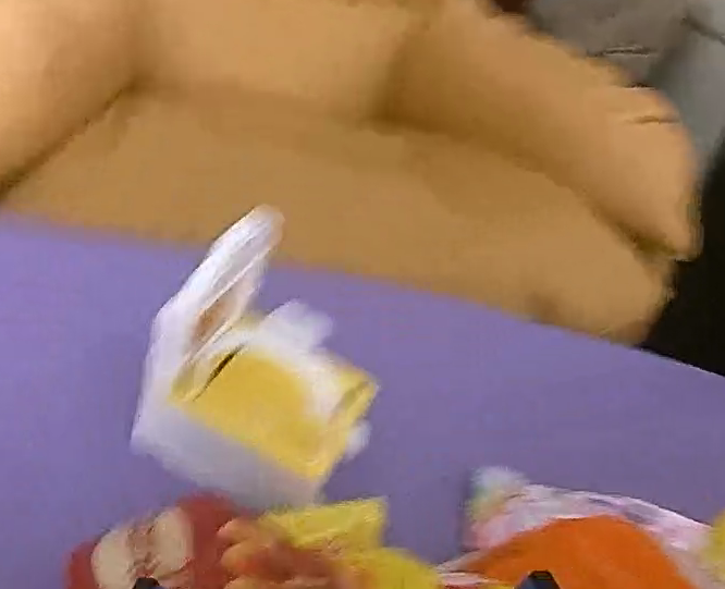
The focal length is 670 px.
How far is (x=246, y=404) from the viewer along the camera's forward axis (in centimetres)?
21.1

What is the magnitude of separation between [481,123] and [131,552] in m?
0.652

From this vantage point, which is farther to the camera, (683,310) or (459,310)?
(683,310)

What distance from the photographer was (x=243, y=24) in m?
0.768

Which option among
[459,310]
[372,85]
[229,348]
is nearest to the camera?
[229,348]

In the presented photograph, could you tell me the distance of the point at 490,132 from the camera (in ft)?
2.343

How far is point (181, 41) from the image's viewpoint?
2.395 ft

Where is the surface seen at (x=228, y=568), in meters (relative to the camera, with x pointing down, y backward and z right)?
(0.066, -0.152, -0.033)

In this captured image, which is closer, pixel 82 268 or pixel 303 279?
pixel 82 268

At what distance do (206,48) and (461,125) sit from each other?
0.307 m

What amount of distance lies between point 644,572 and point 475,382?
0.141m

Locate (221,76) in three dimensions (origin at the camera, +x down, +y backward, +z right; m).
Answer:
(-0.261, -0.748, -0.160)

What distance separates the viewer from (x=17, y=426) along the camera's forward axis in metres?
0.204

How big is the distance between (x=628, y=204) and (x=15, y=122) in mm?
530

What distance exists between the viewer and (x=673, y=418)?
36.4 cm

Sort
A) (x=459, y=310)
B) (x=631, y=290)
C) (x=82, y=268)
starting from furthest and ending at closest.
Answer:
(x=631, y=290) > (x=459, y=310) > (x=82, y=268)

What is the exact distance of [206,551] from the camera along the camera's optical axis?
0.513ft

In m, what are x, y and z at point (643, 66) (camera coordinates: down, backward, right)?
(-0.967, -2.452, 1.125)

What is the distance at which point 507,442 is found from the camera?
11.38 inches

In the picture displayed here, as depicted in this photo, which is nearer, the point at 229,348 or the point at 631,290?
the point at 229,348

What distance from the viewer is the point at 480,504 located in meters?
0.239

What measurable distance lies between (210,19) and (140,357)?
0.623 metres

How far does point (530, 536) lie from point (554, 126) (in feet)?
1.763
